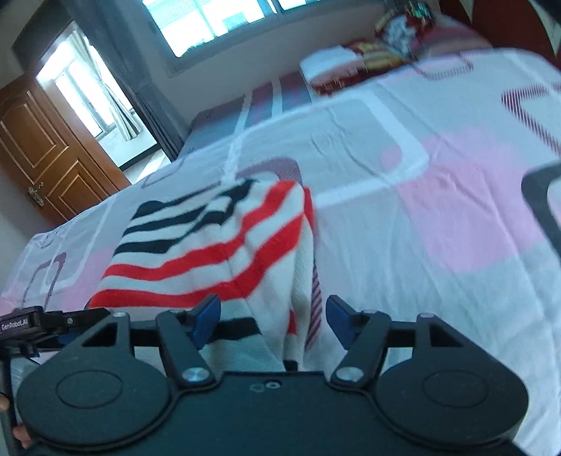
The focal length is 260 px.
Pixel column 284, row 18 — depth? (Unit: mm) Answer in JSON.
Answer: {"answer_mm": 1249}
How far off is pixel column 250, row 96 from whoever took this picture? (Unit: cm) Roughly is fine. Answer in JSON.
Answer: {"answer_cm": 155}
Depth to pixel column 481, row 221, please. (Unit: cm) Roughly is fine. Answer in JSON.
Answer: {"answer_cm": 17}
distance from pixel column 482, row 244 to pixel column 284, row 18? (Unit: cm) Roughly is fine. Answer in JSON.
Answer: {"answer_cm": 183}
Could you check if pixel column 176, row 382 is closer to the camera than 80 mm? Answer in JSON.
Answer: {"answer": true}
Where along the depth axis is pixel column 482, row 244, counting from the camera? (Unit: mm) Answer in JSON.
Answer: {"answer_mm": 157}
